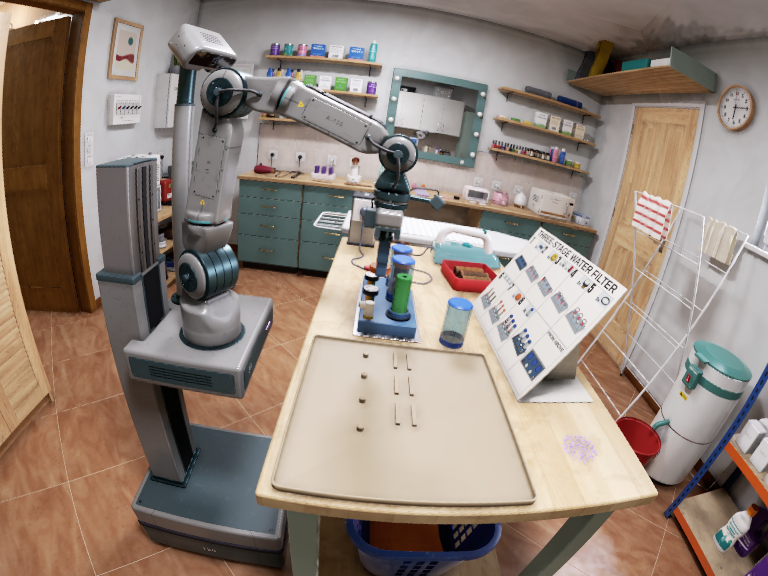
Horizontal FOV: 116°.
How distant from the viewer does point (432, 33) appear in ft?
9.114

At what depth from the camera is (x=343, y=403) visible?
62.8 centimetres

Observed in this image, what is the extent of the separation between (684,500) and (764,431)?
0.556 meters

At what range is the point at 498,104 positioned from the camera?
9.934ft

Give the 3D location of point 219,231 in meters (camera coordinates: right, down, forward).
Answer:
(-0.338, -0.116, 0.725)

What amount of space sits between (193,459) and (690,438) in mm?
2114

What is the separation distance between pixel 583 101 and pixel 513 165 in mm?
990

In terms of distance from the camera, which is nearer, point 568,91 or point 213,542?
point 213,542

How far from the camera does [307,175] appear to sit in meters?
3.138

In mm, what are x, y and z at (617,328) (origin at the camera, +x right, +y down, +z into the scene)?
(1855, 322, 2617)

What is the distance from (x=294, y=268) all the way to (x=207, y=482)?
2.373 m

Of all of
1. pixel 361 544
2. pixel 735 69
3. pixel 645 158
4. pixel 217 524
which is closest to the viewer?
pixel 361 544

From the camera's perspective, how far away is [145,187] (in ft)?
2.292

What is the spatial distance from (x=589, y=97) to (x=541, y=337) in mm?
3356

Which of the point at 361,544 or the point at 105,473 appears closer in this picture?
the point at 361,544

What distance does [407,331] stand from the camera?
853mm

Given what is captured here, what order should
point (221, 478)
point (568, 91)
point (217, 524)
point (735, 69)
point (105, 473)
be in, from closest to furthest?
point (217, 524) → point (221, 478) → point (105, 473) → point (735, 69) → point (568, 91)

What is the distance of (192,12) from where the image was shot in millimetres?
2522

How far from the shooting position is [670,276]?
205.9 cm

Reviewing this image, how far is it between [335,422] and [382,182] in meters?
0.419

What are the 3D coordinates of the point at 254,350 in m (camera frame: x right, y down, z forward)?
(-0.306, 0.148, 0.856)

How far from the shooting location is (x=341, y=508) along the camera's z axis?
44.2 centimetres
